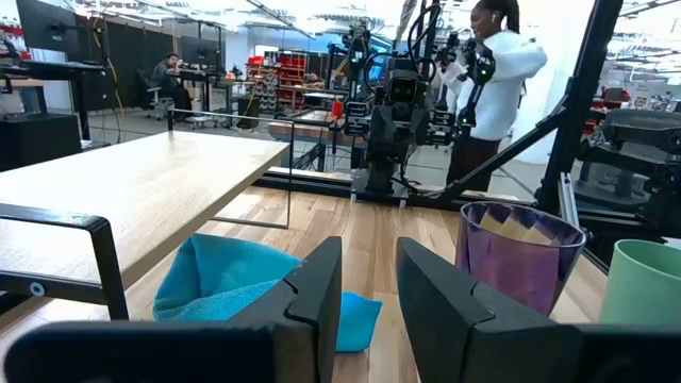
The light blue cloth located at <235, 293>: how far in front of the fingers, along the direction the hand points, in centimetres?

About 18.8 centimetres

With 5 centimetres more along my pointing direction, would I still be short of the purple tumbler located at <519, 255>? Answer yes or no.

Yes

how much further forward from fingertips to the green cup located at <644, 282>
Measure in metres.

About 0.156 metres

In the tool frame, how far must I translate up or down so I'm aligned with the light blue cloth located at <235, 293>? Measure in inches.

Down 6.0 inches

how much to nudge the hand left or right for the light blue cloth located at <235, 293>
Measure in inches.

Left 4.6 inches

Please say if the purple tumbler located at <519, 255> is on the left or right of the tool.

Right

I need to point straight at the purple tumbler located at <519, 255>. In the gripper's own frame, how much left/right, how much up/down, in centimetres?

Right 11.3 centimetres, down 6.6 centimetres

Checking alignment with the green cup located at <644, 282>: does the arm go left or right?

Right

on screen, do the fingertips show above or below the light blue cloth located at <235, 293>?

Above

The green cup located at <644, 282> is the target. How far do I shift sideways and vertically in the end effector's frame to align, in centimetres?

Right 25.0 centimetres, down 11.7 centimetres

